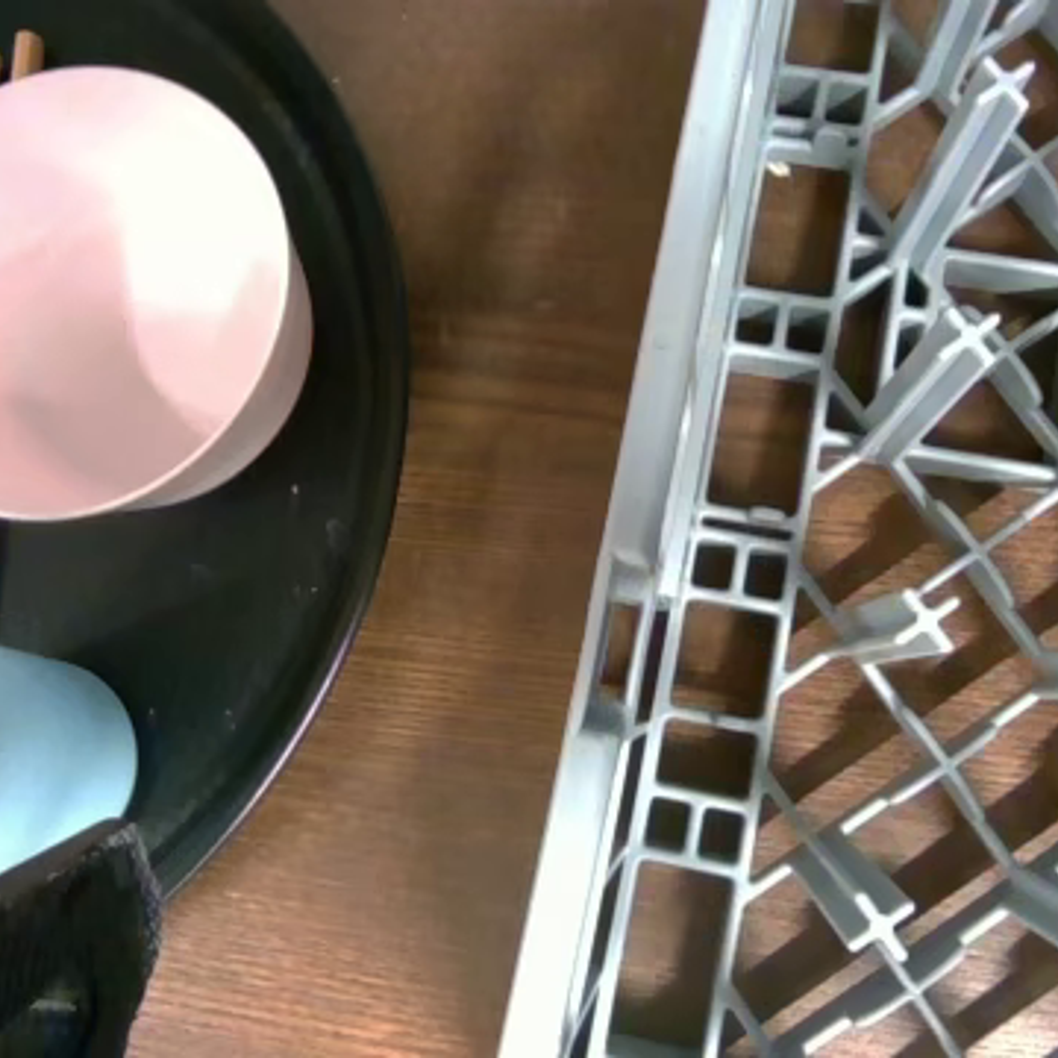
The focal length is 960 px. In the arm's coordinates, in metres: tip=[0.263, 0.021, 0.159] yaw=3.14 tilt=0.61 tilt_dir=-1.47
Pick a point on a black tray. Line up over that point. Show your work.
Black tray: at (201, 598)
Spot straight below the gripper: (631, 794)
Gap right in the picture ≈ -0.128 m
Gap up in the picture ≈ 0.045 m
Picture right, in the arm's axes = (cos(yaw), sin(yaw)) = (cos(3.14), sin(3.14)) = (-1.000, 0.002)
Picture up, in the arm's axes = (-sin(yaw), cos(yaw)) = (-0.002, -1.000)
Move = gap right × picture right + gap up × picture up = -0.128 × (-1.000, 0.002) + 0.045 × (-0.002, -1.000) = (0.128, -0.045) m
Goal = tip + move = (0.263, 0.021) + (0.128, -0.045) = (0.391, -0.024) m
Distance to move = √(0.128² + (-0.045)²) = 0.136 m
Lined up to begin with (within 0.02 m)? 0.136 ≥ 0.02, so no
